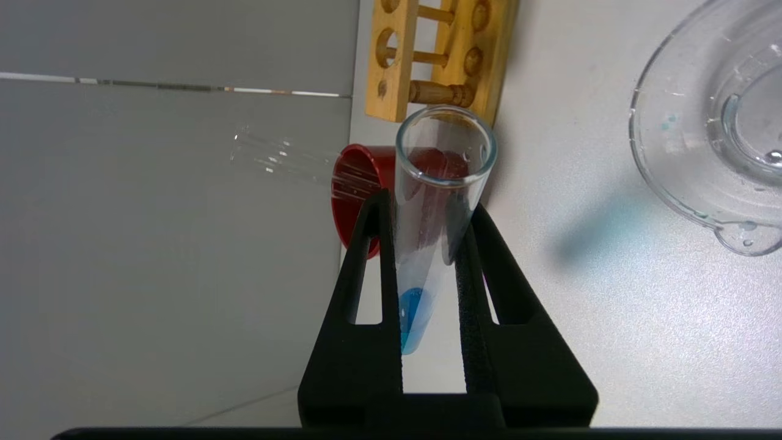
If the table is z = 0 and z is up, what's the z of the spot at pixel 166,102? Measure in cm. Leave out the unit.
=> 19.3
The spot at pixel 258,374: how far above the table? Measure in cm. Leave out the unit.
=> 11.2
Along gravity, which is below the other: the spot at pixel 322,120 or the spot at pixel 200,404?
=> spot at pixel 322,120
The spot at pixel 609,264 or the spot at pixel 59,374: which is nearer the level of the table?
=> spot at pixel 609,264
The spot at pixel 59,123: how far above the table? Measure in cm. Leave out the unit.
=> 27.2
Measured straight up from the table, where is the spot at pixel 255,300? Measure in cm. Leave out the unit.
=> 11.5
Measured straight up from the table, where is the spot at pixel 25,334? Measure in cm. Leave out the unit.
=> 32.5
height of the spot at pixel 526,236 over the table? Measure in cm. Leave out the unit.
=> 0.0
